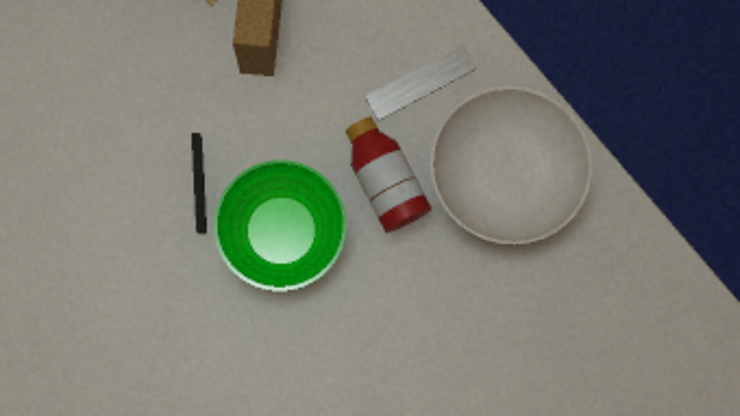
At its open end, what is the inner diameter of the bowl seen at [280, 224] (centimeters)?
12.2 cm.

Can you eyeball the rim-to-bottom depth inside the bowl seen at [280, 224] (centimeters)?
3.2 cm.

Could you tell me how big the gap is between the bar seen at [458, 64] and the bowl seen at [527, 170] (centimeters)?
4.3 cm.

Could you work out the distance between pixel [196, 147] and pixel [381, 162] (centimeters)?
18.7 cm.

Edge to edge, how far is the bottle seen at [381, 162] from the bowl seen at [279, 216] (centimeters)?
2.7 cm.

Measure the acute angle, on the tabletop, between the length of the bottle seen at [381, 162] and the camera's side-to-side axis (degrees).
63 degrees.

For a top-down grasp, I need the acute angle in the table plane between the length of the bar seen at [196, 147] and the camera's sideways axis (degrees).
86 degrees.

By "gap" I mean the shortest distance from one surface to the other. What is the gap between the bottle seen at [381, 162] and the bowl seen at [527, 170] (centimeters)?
1.2 cm.

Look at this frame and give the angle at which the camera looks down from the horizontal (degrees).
79 degrees.

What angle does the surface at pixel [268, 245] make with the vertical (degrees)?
89 degrees.

